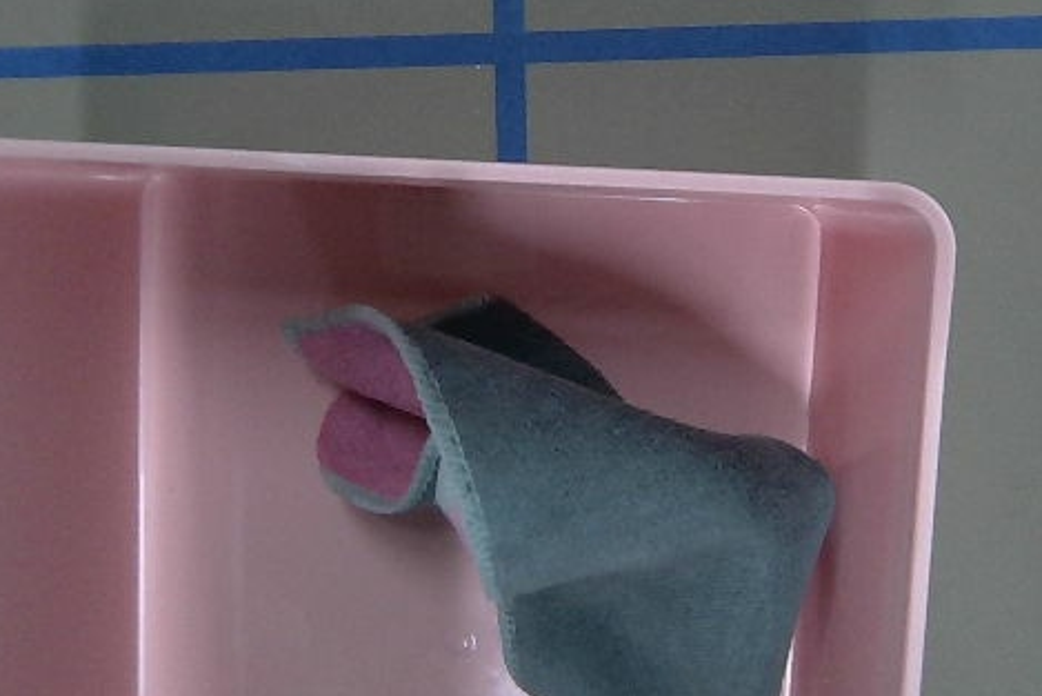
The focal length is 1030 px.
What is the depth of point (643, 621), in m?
0.319
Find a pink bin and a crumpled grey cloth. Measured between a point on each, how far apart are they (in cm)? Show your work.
Pink bin: pixel (7, 436), depth: about 27.9 cm
Crumpled grey cloth: pixel (612, 550), depth: about 27.7 cm
Offset in the image plane: about 16.7 cm
Depth offset = 27.9 - 27.7 = 0.2 cm
Total distance = sqrt(offset in the image plane^2 + depth offset^2) = sqrt(16.7^2 + 0.2^2) = 16.7 cm
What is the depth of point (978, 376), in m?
0.334
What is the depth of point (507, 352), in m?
0.329
